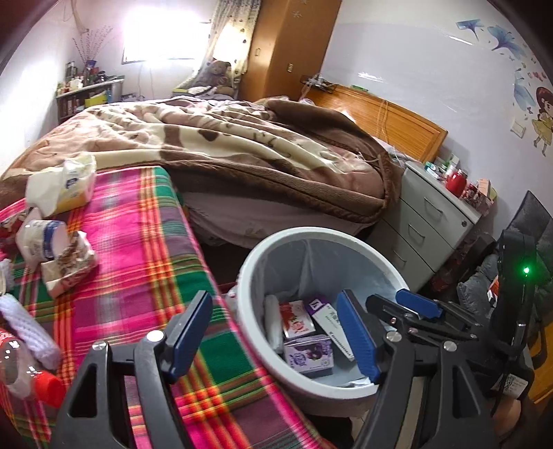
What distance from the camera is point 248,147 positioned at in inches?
23.66

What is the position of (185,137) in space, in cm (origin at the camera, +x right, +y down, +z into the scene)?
(-29.4, -33.4, 60.7)

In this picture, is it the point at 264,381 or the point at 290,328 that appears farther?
the point at 290,328

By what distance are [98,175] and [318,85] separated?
5.840 feet

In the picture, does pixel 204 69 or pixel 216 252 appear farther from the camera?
pixel 204 69

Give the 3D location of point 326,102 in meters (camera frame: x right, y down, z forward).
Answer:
(0.449, -1.166, 1.514)

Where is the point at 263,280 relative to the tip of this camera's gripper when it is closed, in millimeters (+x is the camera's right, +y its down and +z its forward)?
(-14, 25, 165)

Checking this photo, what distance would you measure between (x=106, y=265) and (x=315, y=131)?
1.07 m

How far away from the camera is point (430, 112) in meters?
0.87

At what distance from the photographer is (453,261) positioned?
2.383 feet

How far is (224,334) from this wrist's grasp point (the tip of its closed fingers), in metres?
0.08

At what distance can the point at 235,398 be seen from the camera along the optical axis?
13.1cm

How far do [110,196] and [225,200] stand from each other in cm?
26.9

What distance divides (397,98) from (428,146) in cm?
48.5

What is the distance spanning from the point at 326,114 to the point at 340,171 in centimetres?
43.5

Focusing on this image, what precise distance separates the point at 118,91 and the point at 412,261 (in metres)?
2.85

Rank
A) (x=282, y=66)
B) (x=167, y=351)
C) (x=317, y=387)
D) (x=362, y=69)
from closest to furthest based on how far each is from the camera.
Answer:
1. (x=167, y=351)
2. (x=317, y=387)
3. (x=362, y=69)
4. (x=282, y=66)

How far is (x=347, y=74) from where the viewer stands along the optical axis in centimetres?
135.8

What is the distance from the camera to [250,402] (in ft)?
0.43

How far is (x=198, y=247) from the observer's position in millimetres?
256

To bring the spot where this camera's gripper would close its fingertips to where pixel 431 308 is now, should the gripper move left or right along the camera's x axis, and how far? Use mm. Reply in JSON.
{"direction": "right", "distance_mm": 162}

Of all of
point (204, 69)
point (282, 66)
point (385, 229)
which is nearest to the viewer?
point (385, 229)

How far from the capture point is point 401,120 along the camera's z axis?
99.8 centimetres

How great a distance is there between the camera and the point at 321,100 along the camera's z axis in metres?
1.54

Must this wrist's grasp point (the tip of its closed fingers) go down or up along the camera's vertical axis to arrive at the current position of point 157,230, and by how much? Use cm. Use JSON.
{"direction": "up", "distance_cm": 4.4}

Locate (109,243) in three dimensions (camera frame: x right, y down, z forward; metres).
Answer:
(-0.202, 0.006, 0.205)

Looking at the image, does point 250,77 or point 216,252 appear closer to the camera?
point 216,252
